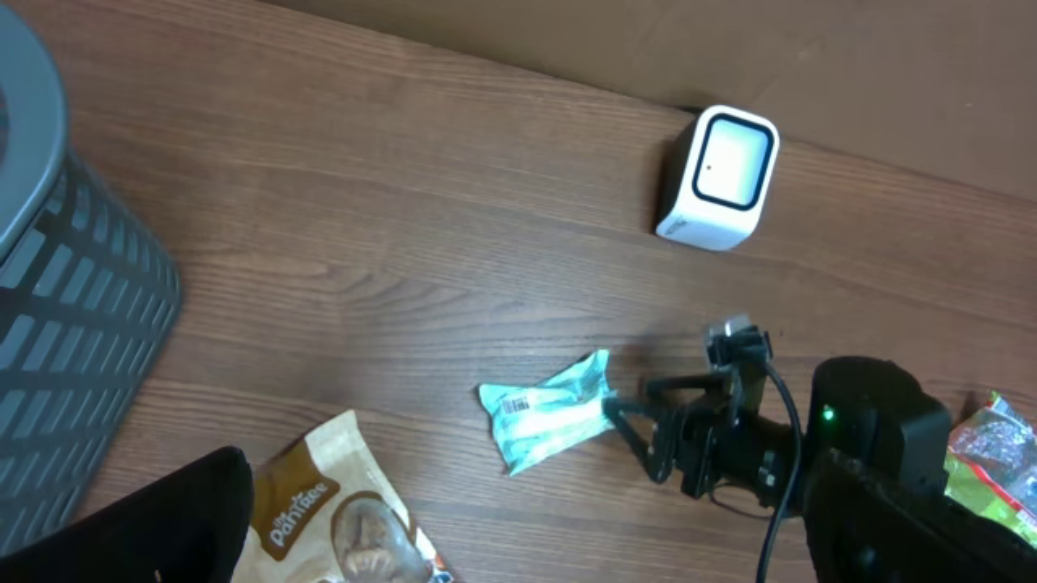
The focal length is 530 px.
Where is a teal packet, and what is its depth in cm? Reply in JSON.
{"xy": [545, 415], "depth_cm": 48.8}
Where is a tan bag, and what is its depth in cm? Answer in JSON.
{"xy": [332, 531], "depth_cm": 40.3}
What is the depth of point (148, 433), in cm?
42.8
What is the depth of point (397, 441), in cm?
46.8
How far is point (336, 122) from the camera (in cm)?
51.4
